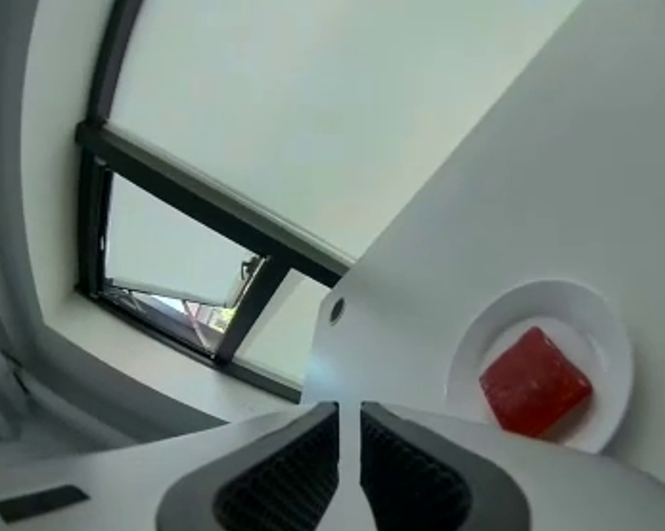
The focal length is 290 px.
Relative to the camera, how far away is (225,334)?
1310 millimetres

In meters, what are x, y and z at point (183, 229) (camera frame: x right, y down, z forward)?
(-0.605, -0.144, 1.099)

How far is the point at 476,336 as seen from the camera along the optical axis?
0.225 metres

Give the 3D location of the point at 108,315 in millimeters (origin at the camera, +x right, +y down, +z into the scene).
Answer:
(-1140, 259, 1269)

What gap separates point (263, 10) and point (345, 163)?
1.592 feet

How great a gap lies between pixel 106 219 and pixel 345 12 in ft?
3.841

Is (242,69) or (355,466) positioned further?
(242,69)

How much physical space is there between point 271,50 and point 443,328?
0.793 m

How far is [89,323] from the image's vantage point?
1.190 metres

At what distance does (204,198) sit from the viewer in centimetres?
87.4

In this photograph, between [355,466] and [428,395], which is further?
[355,466]

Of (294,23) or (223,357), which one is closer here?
(294,23)

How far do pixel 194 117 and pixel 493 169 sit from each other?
0.852m

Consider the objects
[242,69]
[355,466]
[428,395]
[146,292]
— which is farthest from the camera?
[146,292]

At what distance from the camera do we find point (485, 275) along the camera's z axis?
26.8 centimetres

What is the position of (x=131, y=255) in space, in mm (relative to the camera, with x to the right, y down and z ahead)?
(-952, -40, 1224)

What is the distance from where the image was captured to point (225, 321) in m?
1.570

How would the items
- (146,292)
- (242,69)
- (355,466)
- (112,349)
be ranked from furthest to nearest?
(146,292)
(112,349)
(242,69)
(355,466)

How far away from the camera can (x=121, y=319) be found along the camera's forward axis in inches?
51.17

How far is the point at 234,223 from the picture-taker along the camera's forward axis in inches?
35.97

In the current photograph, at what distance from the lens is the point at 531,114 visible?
0.299m

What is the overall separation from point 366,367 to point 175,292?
1328 millimetres

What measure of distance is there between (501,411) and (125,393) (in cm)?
180.0
